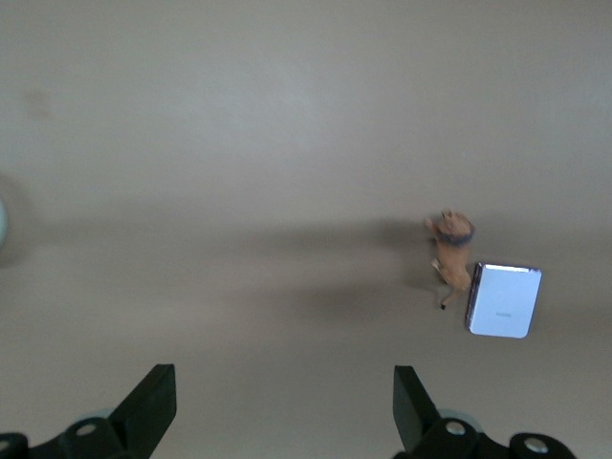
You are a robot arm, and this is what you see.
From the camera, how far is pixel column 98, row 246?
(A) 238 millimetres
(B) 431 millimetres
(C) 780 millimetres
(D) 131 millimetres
B
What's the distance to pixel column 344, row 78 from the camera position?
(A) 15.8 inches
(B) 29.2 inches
A
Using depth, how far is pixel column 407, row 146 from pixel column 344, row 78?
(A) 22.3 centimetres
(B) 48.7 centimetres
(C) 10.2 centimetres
C
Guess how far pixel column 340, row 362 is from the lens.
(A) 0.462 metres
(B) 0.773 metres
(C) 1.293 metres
A
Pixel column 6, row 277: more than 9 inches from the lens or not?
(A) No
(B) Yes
B
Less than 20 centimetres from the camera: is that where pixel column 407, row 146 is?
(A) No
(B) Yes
A
